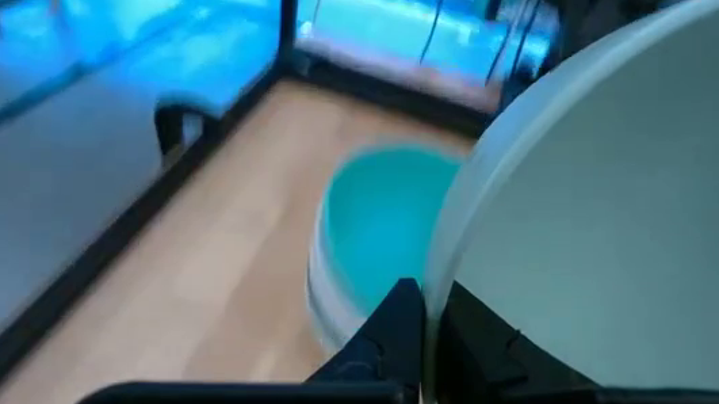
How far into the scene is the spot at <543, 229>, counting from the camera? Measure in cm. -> 11.9 cm.
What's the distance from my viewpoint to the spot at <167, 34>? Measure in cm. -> 243.1 cm.
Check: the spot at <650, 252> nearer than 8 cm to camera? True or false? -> False.
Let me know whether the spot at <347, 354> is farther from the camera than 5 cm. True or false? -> True.
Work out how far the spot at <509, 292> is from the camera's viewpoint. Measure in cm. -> 12.0 cm.
